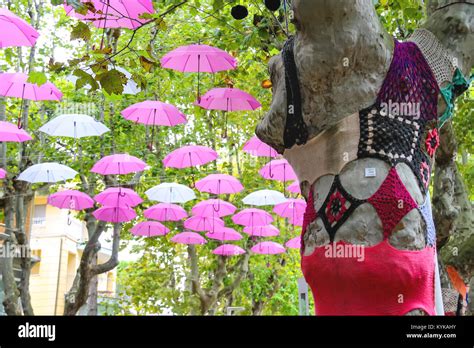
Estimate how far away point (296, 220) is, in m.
13.33
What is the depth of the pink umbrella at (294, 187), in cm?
1196.1
